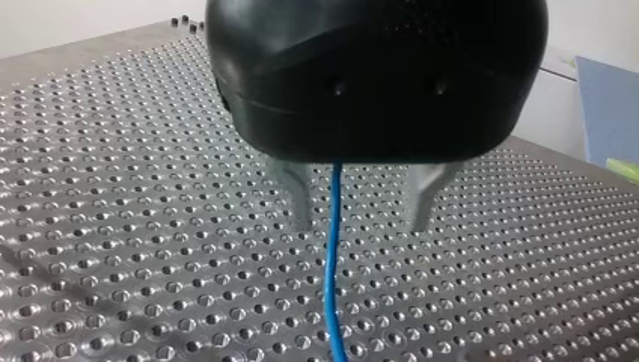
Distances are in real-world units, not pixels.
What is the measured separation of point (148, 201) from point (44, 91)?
0.183 meters

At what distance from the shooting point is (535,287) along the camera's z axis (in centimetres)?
36.3

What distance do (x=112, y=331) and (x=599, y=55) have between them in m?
1.226

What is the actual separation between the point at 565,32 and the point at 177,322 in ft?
3.871

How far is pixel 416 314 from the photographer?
30.6cm

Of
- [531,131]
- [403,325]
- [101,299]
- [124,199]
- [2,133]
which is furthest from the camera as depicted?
[531,131]

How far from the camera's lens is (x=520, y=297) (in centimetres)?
34.7

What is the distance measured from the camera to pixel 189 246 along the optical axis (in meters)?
0.296

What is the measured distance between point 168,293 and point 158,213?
0.242 ft

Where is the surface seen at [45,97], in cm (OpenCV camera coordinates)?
(-24.5, -8.3, 40.6)

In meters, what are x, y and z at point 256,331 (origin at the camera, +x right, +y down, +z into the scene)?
(-0.037, 0.078, 0.255)

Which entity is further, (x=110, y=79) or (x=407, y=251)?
(x=110, y=79)

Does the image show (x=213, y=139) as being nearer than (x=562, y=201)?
Yes

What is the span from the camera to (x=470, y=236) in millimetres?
406

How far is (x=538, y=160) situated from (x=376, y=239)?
0.355 m

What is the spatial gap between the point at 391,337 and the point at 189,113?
29.6cm

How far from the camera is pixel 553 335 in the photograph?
1.054 ft

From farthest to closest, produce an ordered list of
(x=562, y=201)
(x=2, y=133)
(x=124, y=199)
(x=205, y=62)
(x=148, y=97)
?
1. (x=205, y=62)
2. (x=562, y=201)
3. (x=148, y=97)
4. (x=2, y=133)
5. (x=124, y=199)

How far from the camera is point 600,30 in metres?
1.080

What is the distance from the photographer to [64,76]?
448 millimetres

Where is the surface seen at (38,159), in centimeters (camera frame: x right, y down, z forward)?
(-20.5, -2.3, 33.0)

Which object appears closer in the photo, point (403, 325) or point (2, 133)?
point (403, 325)

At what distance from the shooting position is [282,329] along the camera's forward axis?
26.1 centimetres
